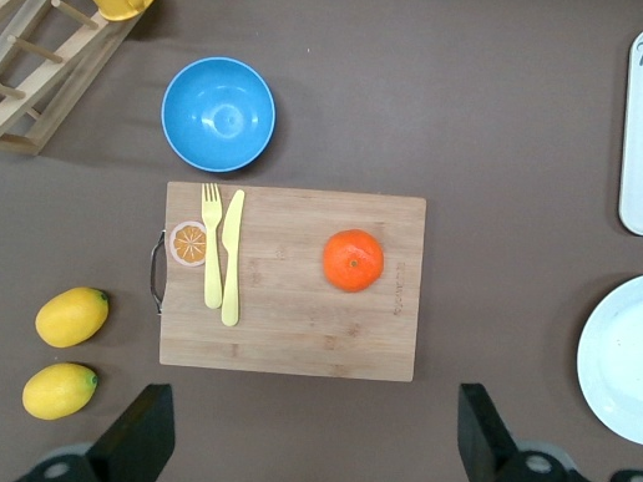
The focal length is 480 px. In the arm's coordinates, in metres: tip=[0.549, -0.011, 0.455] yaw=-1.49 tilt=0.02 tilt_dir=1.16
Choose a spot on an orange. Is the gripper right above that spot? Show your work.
Orange: pixel (353, 250)
Going straight down, the gripper lands at: (346, 238)
Offset right in the image ≈ 0.008 m
Offset up in the image ≈ -0.014 m
Image right, in the arm's axes = (cos(yaw), sin(yaw)) = (cos(-1.49), sin(-1.49)) = (0.081, -0.997)
Image up, in the arm's axes = (-sin(yaw), cos(yaw)) = (0.997, 0.081)
Move = offset right · image right + offset up · image up = 0.008 · (0.081, -0.997) + (-0.014) · (0.997, 0.081) = (-0.013, -0.009) m
Goal = tip + move = (0.549, -0.011) + (-0.013, -0.009) = (0.536, -0.020) m
Distance to move = √((-0.013)² + (-0.009)²) = 0.016 m
Lined up (within 0.02 m)? 0.016 < 0.02, so yes
